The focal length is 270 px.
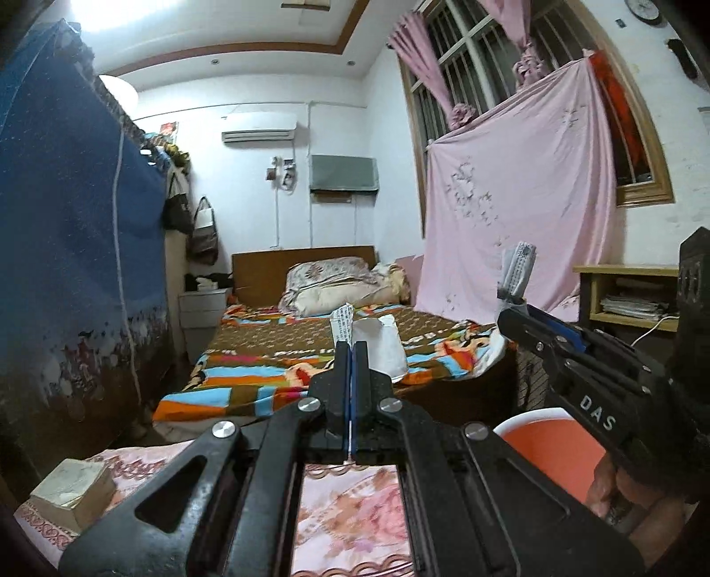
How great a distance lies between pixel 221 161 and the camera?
2.34 meters

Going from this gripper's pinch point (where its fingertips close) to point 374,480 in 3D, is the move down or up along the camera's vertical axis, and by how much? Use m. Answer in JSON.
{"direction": "down", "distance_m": 0.173}

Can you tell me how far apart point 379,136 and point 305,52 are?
1342 millimetres

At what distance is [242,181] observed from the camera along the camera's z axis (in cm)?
242.2

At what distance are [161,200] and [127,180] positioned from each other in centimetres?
55.5

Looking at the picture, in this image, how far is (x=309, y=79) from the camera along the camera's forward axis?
2556mm

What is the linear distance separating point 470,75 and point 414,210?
1.16 m

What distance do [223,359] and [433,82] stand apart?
6.952 feet

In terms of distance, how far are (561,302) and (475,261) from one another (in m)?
0.62

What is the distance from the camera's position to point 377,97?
247.0 cm

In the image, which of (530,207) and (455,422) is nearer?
(455,422)

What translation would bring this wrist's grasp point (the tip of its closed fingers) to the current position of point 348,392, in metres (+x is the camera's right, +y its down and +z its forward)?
(-0.001, 0.004, -0.040)

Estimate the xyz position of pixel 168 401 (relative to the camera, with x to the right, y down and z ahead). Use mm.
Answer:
(-434, 284, 501)

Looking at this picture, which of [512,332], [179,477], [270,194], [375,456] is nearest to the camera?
[179,477]

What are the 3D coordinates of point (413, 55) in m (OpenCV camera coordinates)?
(0.497, -1.790, 1.549)

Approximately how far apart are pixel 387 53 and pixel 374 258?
7.429 feet

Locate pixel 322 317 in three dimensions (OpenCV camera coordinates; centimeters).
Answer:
(-19.6, 24.2, 190.6)

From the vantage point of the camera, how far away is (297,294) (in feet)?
6.90

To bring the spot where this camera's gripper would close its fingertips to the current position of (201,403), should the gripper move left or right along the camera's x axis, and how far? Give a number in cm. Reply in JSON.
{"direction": "left", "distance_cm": 34.7}

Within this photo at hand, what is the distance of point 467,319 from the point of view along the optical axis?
1264mm

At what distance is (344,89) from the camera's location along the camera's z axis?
8.839 feet

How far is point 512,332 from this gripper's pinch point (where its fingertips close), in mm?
99

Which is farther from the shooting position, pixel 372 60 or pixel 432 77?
pixel 372 60

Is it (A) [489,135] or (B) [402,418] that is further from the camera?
(A) [489,135]

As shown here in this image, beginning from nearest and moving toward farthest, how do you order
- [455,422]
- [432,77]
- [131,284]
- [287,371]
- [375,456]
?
[375,456] < [455,422] < [287,371] < [131,284] < [432,77]

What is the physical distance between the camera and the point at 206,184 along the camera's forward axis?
7.590 ft

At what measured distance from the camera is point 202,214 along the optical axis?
228.5cm
